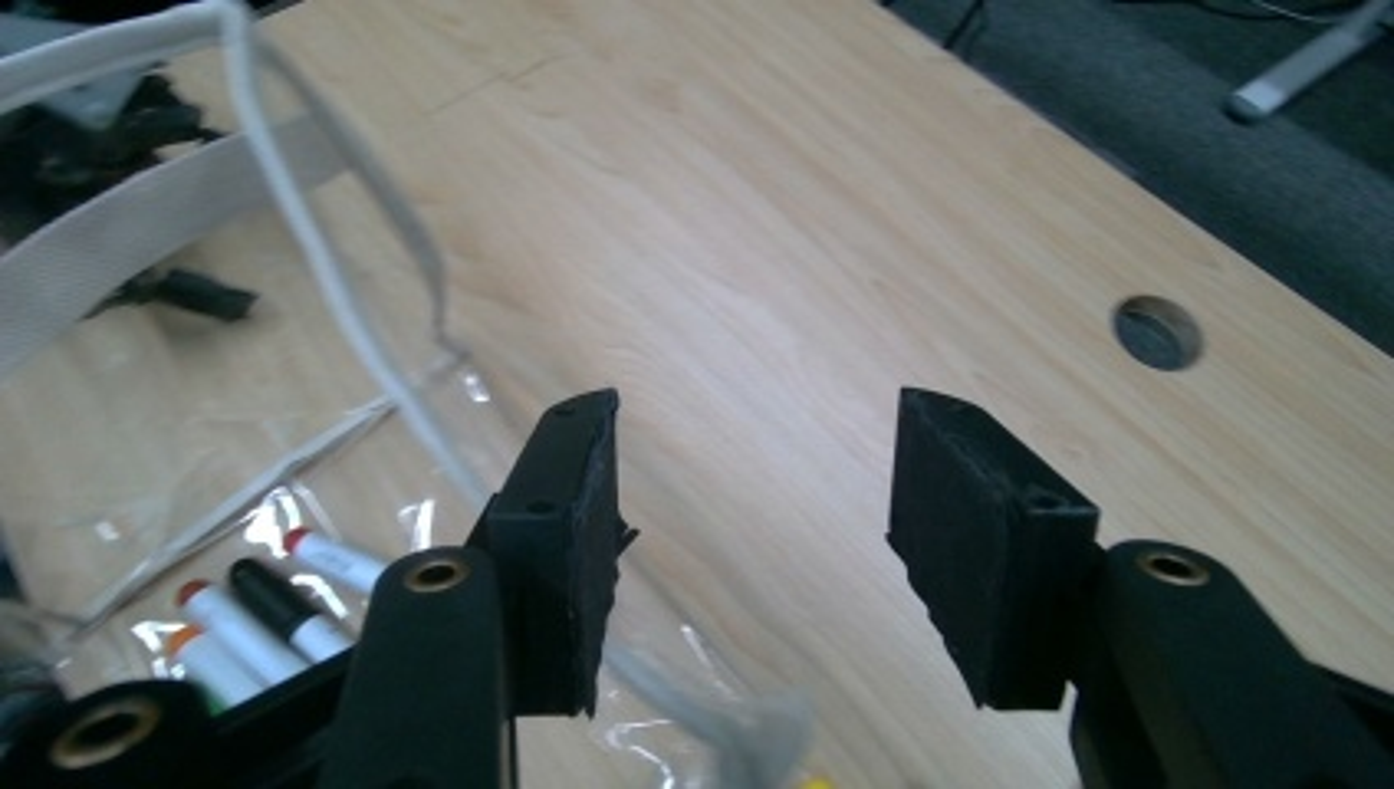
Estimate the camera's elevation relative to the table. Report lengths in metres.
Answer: 0.325 m.
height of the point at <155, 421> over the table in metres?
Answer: 0.000 m.
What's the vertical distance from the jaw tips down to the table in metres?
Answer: 0.222 m.
